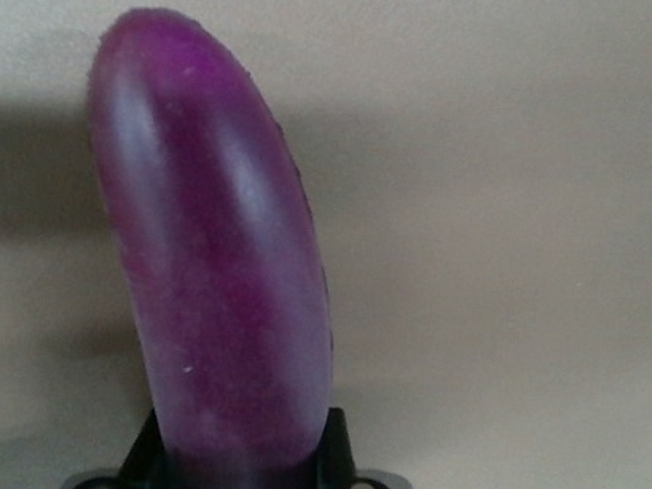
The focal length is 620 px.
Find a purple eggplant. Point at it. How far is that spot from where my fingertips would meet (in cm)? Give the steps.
Where the fingertips would meet: at (245, 444), depth ≈ 16.4 cm
Purple eggplant: at (203, 195), depth ≈ 10.7 cm
Ahead = object depth − fingertip depth = 10.7 − 16.4 = -5.7 cm
Right of the fingertips ≈ -0.4 cm
Down from the fingertips ≈ -6.5 cm
Distance = √(ahead² + right² + down²) = √((-5.7)² + (-0.4)² + (-6.5)²) = 8.7 cm
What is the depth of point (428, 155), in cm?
16.8
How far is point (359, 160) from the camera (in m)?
0.161
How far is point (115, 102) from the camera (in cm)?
10.6
